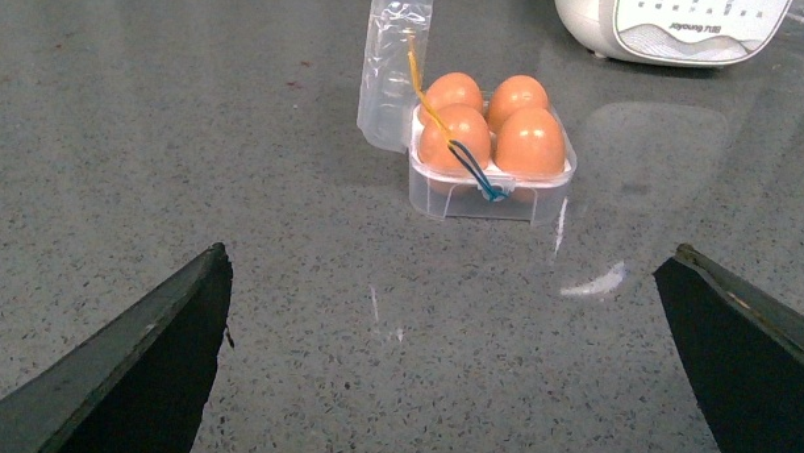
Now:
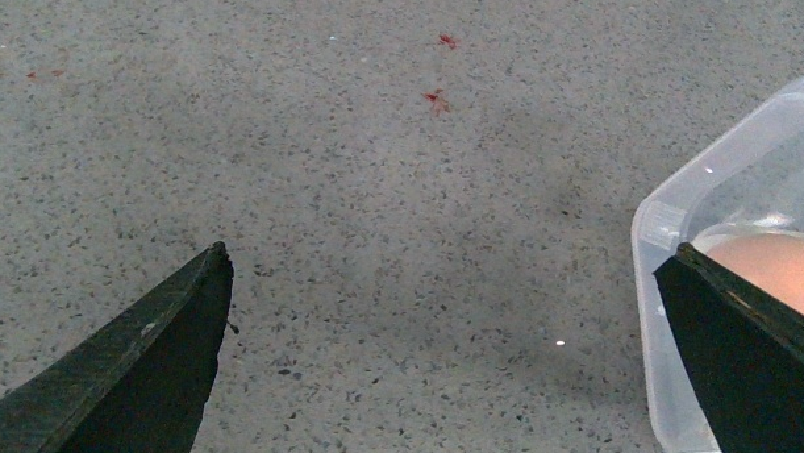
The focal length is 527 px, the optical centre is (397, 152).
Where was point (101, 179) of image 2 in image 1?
[80, 119]
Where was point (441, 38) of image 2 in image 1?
[302, 63]
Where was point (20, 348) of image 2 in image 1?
[21, 177]
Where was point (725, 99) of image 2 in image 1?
hidden
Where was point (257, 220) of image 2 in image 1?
[174, 129]
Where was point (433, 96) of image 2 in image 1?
[291, 83]
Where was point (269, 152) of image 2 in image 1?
[186, 106]
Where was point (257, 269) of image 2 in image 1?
[171, 146]
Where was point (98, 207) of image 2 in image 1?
[76, 128]
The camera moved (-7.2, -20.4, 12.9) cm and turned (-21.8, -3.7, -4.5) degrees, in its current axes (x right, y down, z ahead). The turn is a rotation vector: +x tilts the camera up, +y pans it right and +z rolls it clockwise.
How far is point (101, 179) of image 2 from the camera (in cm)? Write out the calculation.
Match in image 1: (80, 119)
Lens distortion: small
Without the rotation = (80, 119) rotated by (21.8, 3.7, 4.5) degrees = (105, -119)
Disparity in y = -119 - 179 = -298 px
Pixels from centre = -119 - 152 = -271 px
Depth = (focal length * move down - pixels from centre * move ahead) / disparity = (527 * (-20.4) - (-271) * 12.9) / (-298) = (-10750.8 - (-3495.9)) / (-298) = -7254.9 / (-298) = 24.3 cm
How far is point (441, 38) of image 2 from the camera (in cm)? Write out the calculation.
Match in image 1: (302, 63)
Lens distortion: small
Without the rotation = (302, 63) rotated by (21.8, 3.7, 4.5) degrees = (342, -175)
Disparity in y = -175 - 38 = -213 px
Pixels from centre = -175 - 152 = -327 px
Depth = (focal length * move down - pixels from centre * move ahead) / disparity = (527 * (-20.4) - (-327) * 12.9) / (-213) = (-10750.8 - (-4218.3)) / (-213) = -6532.5 / (-213) = 30.7 cm
